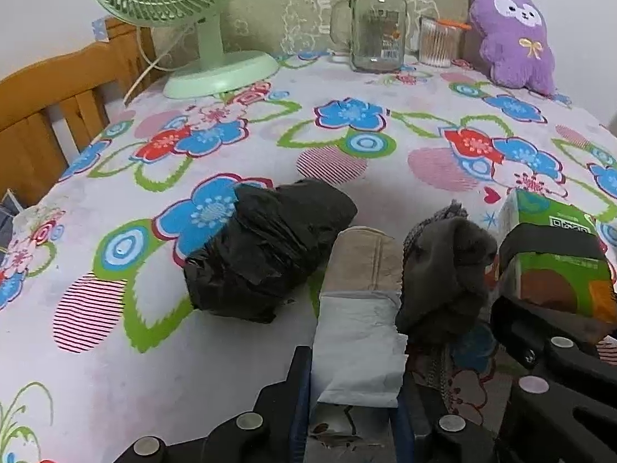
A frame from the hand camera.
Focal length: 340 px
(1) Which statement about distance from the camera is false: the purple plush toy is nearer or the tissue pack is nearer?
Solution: The purple plush toy is nearer
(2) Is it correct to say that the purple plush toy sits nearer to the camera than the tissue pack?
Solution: No
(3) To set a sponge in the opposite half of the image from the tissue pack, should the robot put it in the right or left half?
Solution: Left
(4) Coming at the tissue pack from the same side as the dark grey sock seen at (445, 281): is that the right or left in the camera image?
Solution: Left
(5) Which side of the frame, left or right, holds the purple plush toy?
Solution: Right
